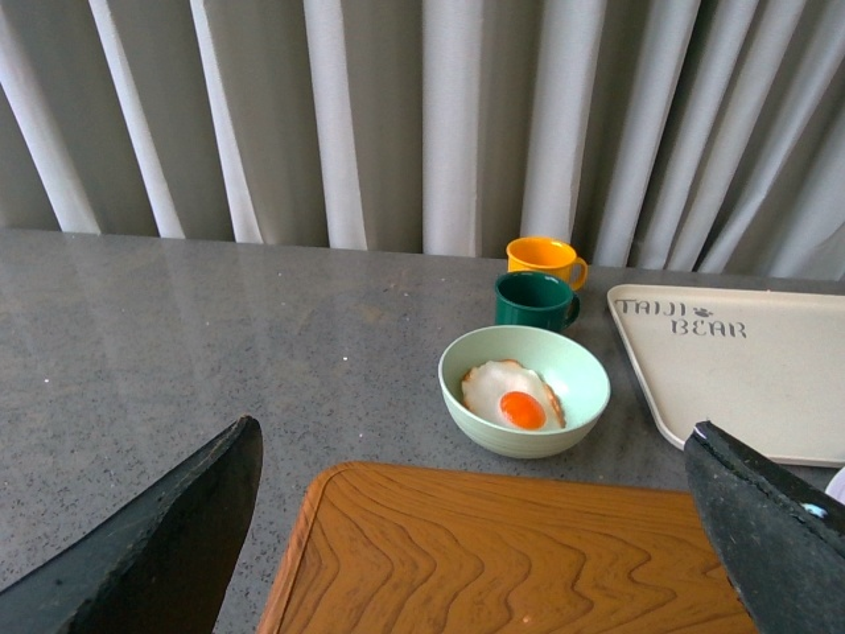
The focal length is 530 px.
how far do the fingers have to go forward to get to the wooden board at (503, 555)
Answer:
12.8 cm ahead.
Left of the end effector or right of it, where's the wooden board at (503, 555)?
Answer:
The wooden board at (503, 555)? right.
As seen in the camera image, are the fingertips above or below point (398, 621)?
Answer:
In the camera image, the fingertips are above point (398, 621).
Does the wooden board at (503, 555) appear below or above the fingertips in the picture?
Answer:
The wooden board at (503, 555) appears below the fingertips in the picture.
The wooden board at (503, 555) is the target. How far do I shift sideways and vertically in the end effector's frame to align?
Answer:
Move the gripper 4.1 cm to the right and 21.0 cm down.
